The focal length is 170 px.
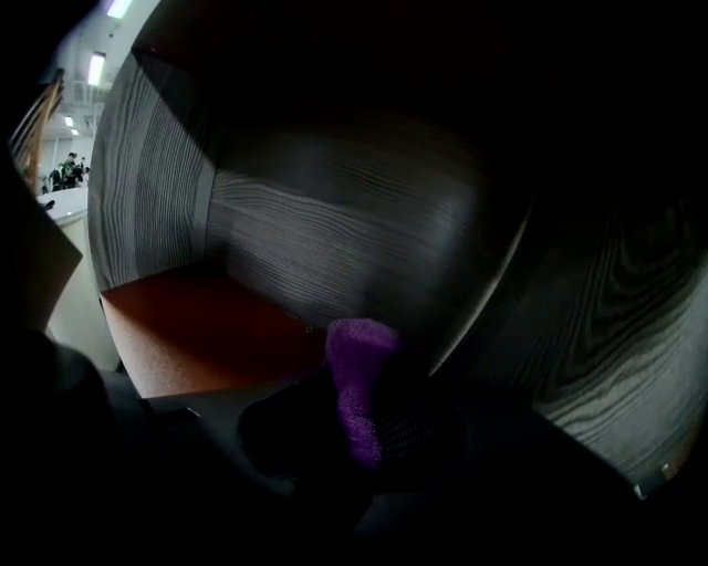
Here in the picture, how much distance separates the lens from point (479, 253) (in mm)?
108

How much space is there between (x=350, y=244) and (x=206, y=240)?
7.30 inches

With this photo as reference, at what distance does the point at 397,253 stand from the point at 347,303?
60 millimetres

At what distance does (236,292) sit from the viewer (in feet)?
0.511

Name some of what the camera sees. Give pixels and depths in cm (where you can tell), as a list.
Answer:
- grey back wall (331, 243): 13.3 cm
- purple cloth (357, 380): 8.5 cm
- red floor (195, 326)

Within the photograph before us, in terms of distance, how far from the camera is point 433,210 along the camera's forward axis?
0.357 ft

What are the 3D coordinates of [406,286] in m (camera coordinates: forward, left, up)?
(0.129, -0.041, -0.004)

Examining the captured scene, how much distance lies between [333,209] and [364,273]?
0.186 feet

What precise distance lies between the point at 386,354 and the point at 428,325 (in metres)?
0.061

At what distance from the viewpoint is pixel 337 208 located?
4.86 inches

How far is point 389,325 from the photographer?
14.2cm

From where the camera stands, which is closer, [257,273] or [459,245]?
[459,245]

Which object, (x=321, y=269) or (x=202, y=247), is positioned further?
(x=202, y=247)

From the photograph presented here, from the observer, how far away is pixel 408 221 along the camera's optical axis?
115mm

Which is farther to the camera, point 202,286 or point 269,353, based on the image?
point 202,286

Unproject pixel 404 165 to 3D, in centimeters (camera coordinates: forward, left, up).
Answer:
(10.3, -3.6, 8.5)

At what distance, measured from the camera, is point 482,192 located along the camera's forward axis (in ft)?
0.314

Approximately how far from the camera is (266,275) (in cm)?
15.7
